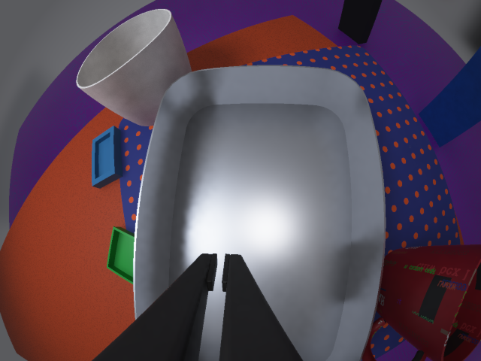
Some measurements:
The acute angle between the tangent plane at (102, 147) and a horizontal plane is 2°.
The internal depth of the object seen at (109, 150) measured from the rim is 0.3 inches.
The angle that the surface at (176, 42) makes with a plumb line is 2°.
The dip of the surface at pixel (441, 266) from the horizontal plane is 89°.
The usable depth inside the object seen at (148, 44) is 4.0 inches.
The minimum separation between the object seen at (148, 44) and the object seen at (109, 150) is 0.8 inches.
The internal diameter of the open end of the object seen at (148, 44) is 4.9 inches.
